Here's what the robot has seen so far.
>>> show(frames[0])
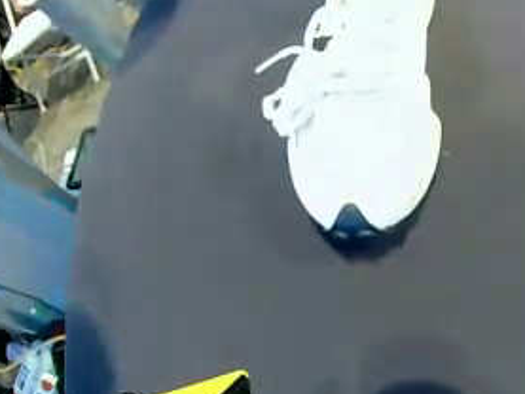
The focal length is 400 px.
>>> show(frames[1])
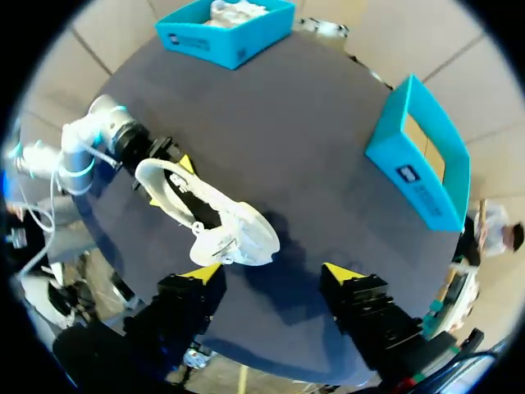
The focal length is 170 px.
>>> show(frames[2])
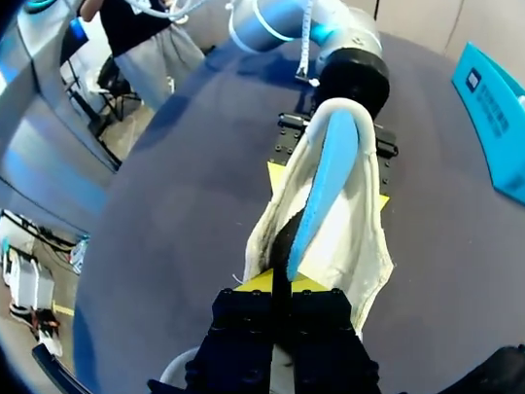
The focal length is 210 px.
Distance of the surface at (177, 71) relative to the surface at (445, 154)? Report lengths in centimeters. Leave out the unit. 121.0
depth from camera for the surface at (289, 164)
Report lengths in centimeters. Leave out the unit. 14.3
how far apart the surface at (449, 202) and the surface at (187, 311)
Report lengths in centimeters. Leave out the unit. 35.4
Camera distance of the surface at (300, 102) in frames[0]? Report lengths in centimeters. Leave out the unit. 24.8
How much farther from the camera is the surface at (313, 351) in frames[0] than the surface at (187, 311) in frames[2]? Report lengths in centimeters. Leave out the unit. 6.3
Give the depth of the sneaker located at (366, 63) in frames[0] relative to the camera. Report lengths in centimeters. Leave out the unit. 23.7
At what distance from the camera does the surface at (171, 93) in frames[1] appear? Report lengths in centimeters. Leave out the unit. 34.1
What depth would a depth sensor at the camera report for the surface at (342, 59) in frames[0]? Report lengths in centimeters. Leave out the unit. 24.3
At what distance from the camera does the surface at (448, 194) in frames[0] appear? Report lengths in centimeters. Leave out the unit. 25.8
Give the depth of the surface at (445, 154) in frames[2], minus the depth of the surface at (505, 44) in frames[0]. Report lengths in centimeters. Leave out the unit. -7.3
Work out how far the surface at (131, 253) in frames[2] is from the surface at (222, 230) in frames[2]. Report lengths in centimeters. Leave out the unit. 13.4
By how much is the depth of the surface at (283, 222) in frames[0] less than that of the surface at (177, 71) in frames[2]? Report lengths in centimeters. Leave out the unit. 61.7
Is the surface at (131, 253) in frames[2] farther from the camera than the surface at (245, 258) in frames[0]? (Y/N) N.
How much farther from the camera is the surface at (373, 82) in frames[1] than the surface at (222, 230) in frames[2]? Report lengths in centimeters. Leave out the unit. 18.7
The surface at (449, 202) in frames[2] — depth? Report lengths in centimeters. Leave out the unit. 19.1
